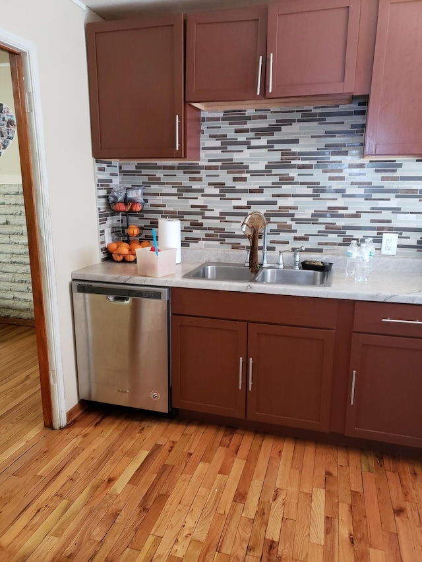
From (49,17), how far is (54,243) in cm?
113

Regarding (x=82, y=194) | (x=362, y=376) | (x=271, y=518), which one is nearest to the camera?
(x=271, y=518)

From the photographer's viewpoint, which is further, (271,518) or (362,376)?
(362,376)

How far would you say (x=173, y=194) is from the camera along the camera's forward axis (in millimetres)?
2818

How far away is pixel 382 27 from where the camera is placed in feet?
6.49

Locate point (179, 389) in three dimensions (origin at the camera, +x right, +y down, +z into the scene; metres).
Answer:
(-0.18, 0.62, 2.40)

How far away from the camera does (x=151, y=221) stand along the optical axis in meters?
2.92

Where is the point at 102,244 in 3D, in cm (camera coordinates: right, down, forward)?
(-71, -24, 273)

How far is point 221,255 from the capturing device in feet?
9.11

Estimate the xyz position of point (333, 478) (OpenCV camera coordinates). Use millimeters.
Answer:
(589, 953, 2010)

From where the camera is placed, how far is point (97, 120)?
2.48 metres

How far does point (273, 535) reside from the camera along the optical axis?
1.68 meters

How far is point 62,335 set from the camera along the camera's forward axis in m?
2.38

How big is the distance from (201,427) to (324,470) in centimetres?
72

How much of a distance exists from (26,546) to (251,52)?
2471 millimetres

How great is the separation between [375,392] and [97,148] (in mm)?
2079

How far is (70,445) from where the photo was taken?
2254mm

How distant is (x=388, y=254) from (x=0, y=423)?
250cm

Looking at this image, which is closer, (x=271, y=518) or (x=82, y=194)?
(x=271, y=518)

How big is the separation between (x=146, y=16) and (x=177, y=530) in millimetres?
2716

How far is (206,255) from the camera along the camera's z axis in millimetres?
2799

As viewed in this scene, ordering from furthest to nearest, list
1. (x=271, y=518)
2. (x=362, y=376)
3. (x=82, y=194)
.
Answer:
(x=82, y=194) > (x=362, y=376) > (x=271, y=518)
